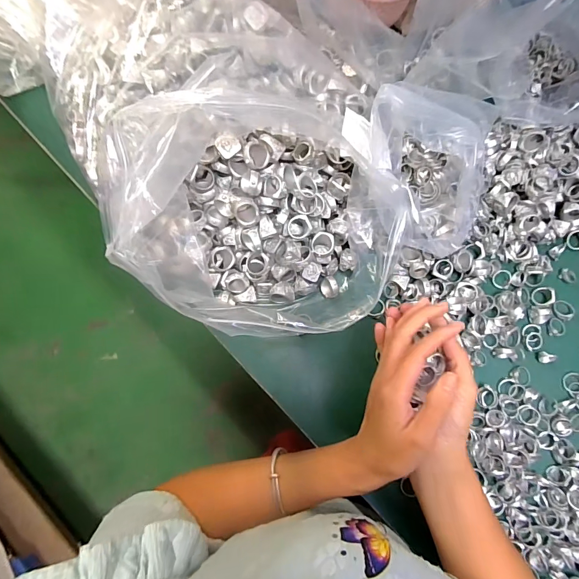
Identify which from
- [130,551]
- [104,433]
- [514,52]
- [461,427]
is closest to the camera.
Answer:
[130,551]

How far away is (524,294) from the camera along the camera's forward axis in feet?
1.516

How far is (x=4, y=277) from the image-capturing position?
1.118 metres

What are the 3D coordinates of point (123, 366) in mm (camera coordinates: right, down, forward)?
(-486, 233, 1134)

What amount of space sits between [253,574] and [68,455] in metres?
1.067

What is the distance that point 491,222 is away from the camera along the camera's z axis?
46.3 cm

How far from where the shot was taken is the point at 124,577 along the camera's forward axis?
0.195m

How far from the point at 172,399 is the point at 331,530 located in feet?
3.132

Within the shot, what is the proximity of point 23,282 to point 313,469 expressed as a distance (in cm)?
113.0

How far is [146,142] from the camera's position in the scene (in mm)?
311

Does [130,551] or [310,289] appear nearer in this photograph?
[130,551]

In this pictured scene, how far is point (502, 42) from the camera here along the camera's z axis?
464mm

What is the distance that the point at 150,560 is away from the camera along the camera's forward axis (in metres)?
0.205

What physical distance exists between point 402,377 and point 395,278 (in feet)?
0.630

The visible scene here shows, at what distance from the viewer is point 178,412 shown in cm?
109.8

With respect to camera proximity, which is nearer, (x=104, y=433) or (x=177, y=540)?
(x=177, y=540)

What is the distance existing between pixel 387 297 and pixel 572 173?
11.41 inches

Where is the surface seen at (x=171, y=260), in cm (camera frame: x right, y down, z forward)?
(-12.3, -2.9, 41.2)

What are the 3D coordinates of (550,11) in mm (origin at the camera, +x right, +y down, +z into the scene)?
(289, -304, 423)

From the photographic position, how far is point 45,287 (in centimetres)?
112.8

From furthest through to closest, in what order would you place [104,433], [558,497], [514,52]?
[104,433] → [514,52] → [558,497]

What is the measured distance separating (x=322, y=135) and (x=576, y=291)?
1.243 ft

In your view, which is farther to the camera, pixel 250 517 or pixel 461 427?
pixel 250 517
